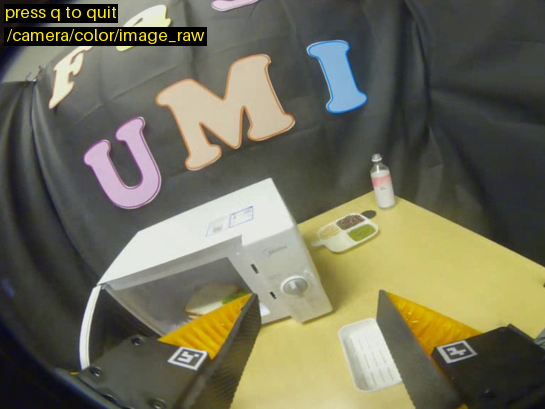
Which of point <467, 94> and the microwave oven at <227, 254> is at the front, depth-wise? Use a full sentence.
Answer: Of the microwave oven at <227, 254> and point <467, 94>, the one nearer the lens is the microwave oven at <227, 254>.
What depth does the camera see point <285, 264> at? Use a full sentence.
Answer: The estimated depth of point <285, 264> from the camera is 32.9 centimetres.
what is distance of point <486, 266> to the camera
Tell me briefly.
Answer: The z-distance from the camera to point <486, 266> is 28.4 centimetres.
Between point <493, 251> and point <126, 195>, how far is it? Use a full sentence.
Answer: In the real scene, point <126, 195> and point <493, 251> are separated by 104.5 centimetres, point to point.
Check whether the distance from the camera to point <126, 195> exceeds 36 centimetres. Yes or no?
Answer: yes
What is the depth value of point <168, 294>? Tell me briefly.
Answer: Point <168, 294> has a depth from the camera of 52.6 centimetres.
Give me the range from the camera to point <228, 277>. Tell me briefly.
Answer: Point <228, 277> has a depth from the camera of 56.7 centimetres.
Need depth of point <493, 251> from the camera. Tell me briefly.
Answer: In camera coordinates, point <493, 251> has a depth of 29.9 centimetres.
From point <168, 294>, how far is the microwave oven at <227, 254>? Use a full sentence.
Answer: A string stretched from point <168, 294> to the microwave oven at <227, 254> would measure 33.5 centimetres.
